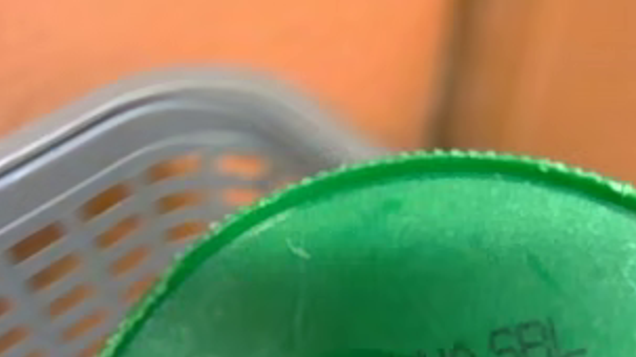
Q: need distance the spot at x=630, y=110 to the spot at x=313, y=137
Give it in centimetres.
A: 32.4 cm.
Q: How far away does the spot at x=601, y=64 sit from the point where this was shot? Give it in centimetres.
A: 52.6 cm.
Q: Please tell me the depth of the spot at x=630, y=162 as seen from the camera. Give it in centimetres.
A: 54.3 cm.
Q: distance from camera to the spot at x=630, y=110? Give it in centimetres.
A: 52.1 cm.
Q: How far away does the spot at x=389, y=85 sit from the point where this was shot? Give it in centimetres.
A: 62.6 cm.
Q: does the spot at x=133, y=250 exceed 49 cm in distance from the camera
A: No.
